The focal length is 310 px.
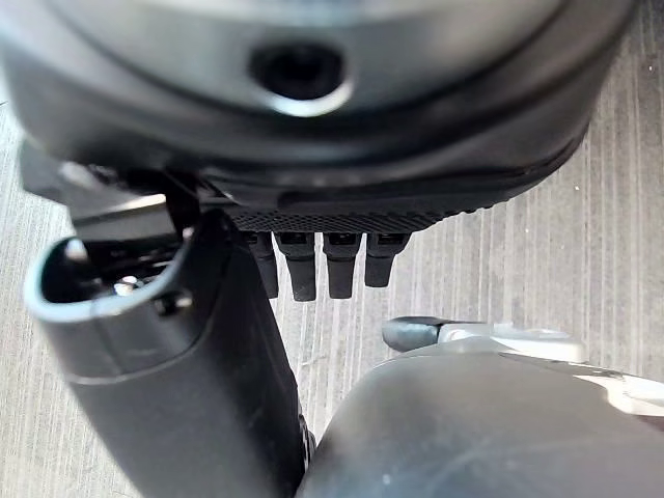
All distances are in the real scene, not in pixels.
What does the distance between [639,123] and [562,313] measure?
1.171 feet

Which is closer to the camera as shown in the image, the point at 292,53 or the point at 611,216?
the point at 292,53

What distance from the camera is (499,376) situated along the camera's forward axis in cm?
11.8

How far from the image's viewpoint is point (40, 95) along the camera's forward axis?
1.67 inches

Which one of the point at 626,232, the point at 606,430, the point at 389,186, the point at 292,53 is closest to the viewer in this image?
the point at 292,53

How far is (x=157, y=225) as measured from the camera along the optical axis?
0.173 ft

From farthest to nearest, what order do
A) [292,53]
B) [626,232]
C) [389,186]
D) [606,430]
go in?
[626,232], [606,430], [389,186], [292,53]

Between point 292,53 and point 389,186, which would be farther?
point 389,186

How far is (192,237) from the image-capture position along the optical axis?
5.6 centimetres

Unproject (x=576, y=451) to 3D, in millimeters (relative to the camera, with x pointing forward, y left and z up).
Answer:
(83, -65, -51)

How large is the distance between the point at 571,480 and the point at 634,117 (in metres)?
0.726

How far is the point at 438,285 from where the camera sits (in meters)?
0.566

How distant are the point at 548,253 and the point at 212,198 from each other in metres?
0.618

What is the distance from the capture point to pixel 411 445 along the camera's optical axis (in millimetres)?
82

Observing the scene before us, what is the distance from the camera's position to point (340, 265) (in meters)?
0.161

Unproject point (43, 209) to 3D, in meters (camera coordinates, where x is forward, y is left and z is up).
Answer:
(0.667, 0.619, 0.113)

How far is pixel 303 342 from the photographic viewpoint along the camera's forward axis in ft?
1.941

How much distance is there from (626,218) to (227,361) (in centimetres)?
70.7

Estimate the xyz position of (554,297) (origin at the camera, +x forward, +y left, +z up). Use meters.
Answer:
(0.533, -0.380, -0.061)

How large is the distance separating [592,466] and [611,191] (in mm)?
641

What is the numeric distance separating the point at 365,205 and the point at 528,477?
0.072m

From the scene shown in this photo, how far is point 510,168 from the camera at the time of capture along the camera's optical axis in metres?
0.064
